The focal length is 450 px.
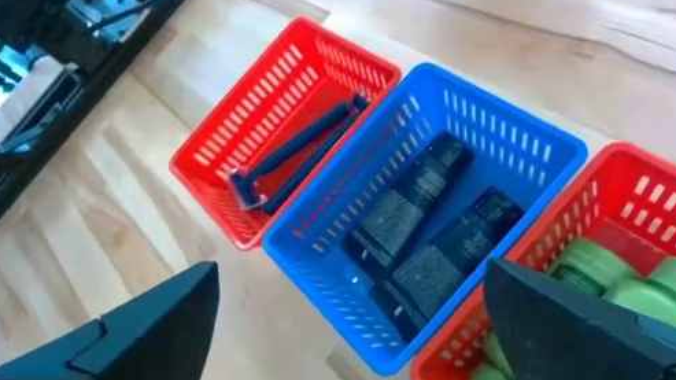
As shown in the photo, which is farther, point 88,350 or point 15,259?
point 15,259

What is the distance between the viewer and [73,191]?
0.467 metres

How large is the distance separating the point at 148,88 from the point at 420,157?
13.32 inches

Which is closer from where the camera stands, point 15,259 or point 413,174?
point 413,174

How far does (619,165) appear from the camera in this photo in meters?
0.220

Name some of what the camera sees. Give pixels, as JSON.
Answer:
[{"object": "end red mesh basket", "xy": [213, 190]}, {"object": "blue mesh basket", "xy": [322, 294]}]

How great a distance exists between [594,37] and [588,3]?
31 mm

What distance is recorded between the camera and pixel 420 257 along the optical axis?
0.269 meters

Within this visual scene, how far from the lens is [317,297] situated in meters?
0.249

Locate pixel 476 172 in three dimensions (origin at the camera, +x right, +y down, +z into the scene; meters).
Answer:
(0.088, -0.011, 0.291)

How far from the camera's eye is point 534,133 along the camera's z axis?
0.239 metres

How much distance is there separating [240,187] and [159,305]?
0.282 m

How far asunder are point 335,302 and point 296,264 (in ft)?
0.116

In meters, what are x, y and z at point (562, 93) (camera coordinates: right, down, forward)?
(0.148, -0.063, 0.303)

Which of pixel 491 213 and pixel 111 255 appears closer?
pixel 491 213

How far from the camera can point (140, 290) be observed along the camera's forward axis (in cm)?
37.4

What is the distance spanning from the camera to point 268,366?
0.300 m

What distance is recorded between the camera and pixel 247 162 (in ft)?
1.229
